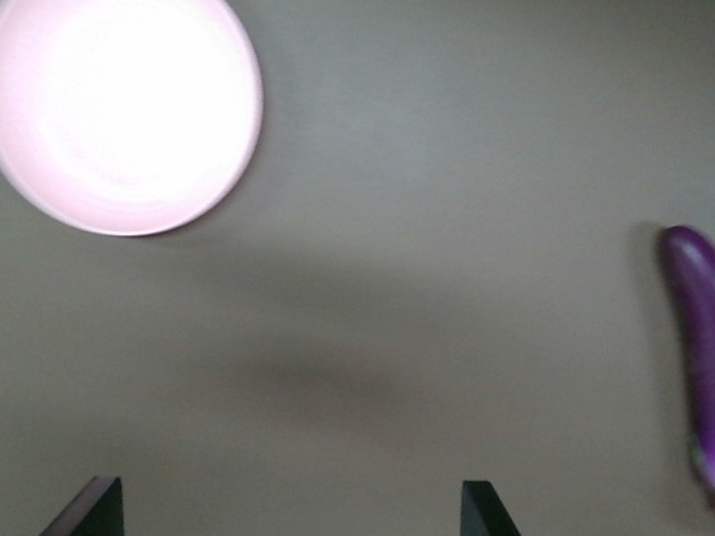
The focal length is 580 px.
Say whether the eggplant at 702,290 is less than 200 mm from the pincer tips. No
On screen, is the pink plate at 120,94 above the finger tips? Yes
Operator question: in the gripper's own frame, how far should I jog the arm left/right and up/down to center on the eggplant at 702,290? Right: 291 mm, then up: 26 mm
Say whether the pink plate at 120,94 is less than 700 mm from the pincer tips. Yes
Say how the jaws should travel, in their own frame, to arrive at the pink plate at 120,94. Left: 146 mm, then up: 173 mm, then forward: 275 mm
